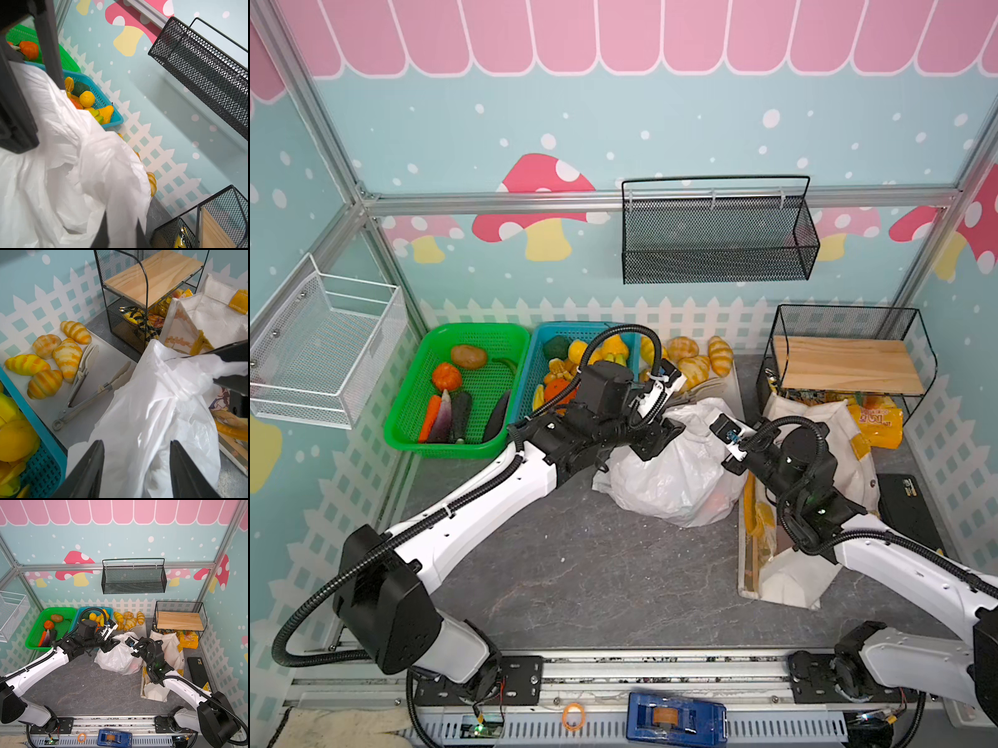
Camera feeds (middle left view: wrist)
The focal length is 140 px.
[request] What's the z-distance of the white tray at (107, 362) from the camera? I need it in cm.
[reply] ~44.0 cm
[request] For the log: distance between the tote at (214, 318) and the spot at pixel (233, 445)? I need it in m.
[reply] ~0.275 m
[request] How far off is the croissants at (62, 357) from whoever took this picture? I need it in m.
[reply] ~0.411 m
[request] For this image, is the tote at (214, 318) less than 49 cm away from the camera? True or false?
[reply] true
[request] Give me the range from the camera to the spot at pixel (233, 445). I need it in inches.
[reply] ~11.8 in
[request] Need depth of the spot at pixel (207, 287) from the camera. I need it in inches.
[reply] ~10.4 in
